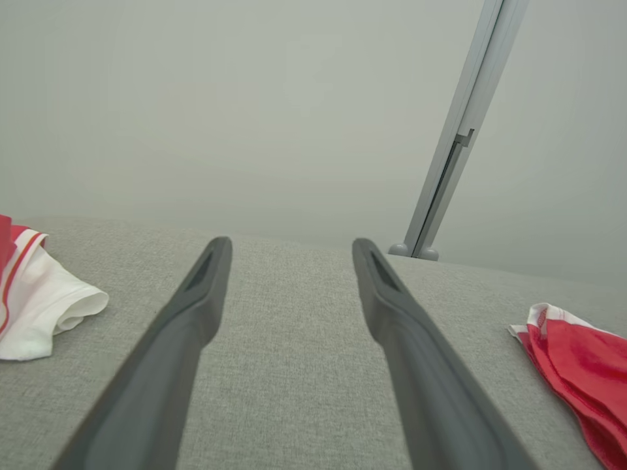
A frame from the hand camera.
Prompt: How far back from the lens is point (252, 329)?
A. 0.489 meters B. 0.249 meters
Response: B

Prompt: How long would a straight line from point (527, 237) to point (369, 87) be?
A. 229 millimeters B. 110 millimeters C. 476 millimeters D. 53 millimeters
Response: C

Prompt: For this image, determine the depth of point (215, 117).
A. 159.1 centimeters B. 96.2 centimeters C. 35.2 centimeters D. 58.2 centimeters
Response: D

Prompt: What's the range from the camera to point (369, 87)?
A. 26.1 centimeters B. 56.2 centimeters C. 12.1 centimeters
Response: B

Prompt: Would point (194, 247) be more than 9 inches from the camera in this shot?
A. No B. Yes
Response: B

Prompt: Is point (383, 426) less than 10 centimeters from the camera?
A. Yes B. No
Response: B

